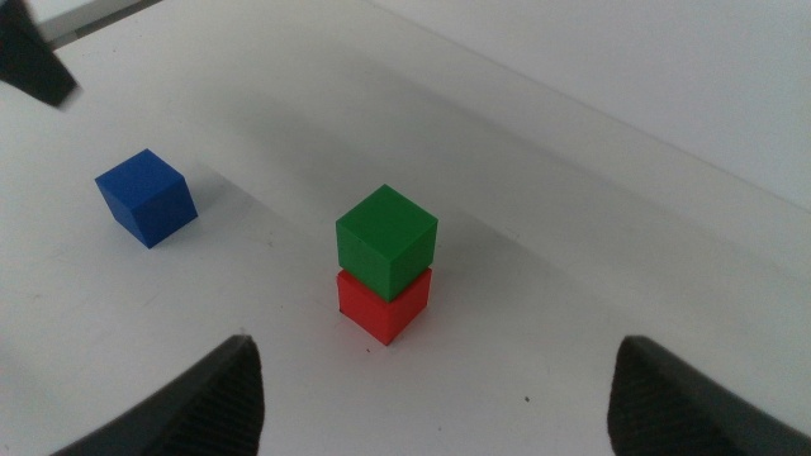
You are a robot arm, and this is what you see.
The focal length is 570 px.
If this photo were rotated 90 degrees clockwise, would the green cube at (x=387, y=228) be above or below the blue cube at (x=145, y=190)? Below
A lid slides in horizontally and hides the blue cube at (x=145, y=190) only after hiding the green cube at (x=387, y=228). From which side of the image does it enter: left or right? Right
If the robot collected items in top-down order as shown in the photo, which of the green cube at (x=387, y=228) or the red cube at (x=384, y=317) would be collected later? The red cube
